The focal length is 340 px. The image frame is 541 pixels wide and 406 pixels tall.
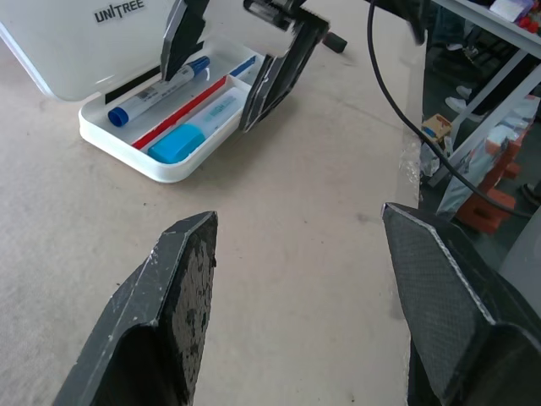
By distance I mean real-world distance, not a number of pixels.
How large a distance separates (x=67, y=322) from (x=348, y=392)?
14.4cm

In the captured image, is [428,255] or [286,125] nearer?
[428,255]

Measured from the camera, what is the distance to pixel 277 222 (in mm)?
230

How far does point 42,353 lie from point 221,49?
0.950ft

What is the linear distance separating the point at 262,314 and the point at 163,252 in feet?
0.41

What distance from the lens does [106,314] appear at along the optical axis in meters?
0.06

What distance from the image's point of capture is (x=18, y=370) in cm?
13.8

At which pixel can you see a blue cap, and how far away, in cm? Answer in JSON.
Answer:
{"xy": [199, 64], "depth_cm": 30.3}

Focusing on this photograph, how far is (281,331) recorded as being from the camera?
0.598 feet

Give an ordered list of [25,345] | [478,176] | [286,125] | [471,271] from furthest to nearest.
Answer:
[478,176]
[286,125]
[25,345]
[471,271]

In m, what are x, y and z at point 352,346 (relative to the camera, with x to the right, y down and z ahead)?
(0.046, 0.081, 0.189)

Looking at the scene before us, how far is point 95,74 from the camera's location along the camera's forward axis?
0.23 meters

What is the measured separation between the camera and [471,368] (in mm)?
62

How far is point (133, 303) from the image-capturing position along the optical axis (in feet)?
0.20

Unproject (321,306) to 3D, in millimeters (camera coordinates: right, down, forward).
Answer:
(29, 62, 199)

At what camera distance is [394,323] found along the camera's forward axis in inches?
8.11

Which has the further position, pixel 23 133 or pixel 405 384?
pixel 23 133

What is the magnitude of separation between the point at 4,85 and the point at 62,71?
5.8 cm
